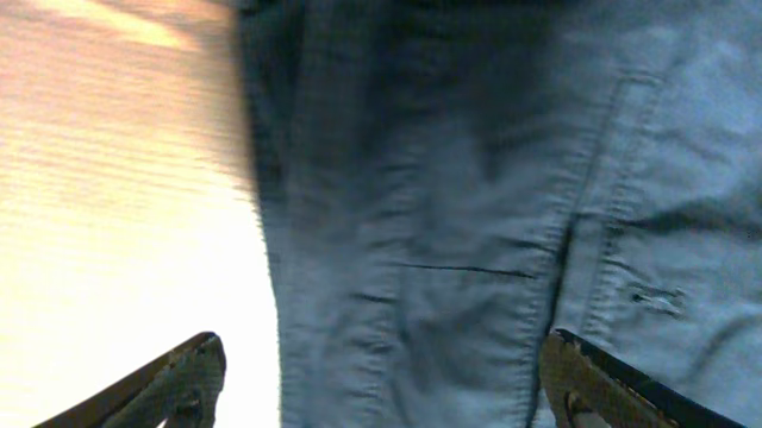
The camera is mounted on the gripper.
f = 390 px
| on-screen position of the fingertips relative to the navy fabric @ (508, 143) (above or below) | below |
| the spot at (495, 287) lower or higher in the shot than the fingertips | higher |
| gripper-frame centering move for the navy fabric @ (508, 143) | right by 5 cm / up by 3 cm |
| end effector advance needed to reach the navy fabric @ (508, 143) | 8 cm |
